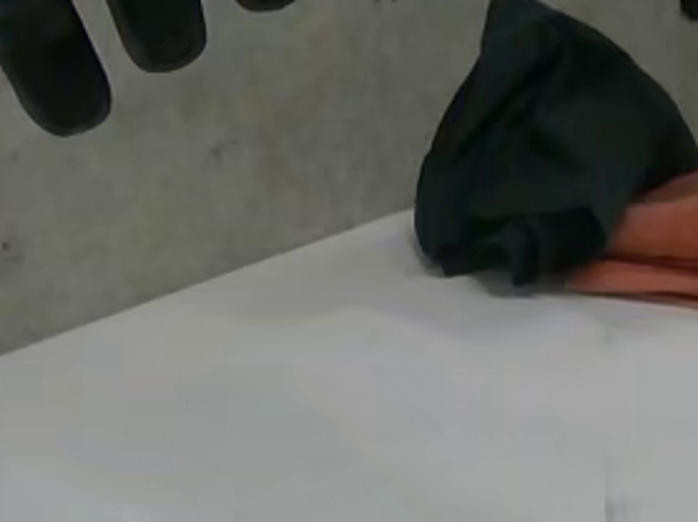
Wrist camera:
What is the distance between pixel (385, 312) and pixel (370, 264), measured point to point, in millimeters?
About 137 millimeters
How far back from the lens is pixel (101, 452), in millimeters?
About 564 millimeters
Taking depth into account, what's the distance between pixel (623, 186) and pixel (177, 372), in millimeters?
About 338 millimeters
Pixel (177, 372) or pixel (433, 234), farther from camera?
Pixel (433, 234)
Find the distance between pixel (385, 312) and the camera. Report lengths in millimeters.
About 724 millimeters
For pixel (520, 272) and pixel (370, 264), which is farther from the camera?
Pixel (370, 264)
